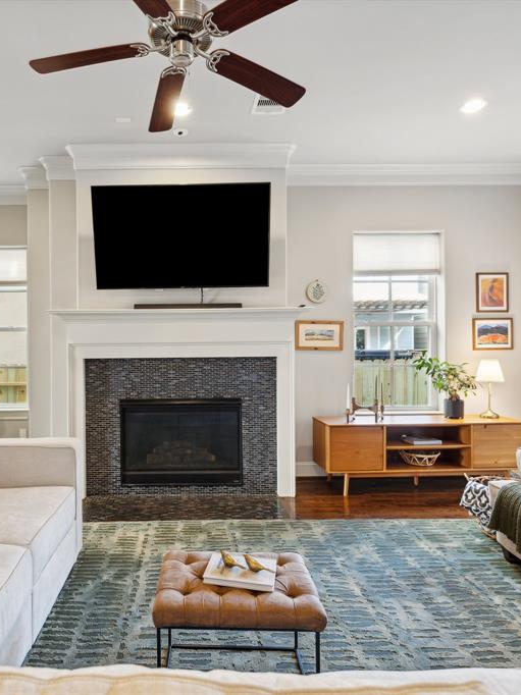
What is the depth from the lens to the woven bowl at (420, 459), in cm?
452.3
